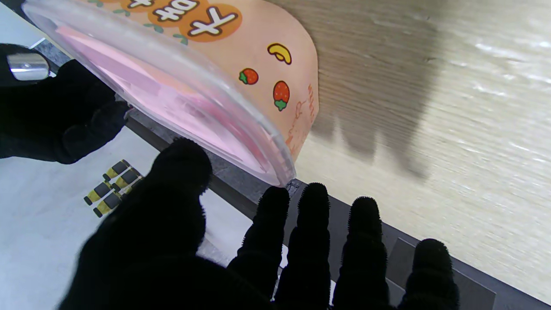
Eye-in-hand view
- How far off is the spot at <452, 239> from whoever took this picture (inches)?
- Its depth is about 8.7 in.
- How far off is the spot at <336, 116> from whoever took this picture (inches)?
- Its depth is about 6.2 in.
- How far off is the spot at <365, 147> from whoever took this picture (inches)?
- Its depth is about 6.8 in.
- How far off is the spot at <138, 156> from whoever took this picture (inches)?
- Its depth is about 19.6 in.
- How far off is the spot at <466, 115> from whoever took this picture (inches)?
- Its depth is about 4.1 in.
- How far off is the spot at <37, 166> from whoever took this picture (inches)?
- Its depth is about 21.2 in.
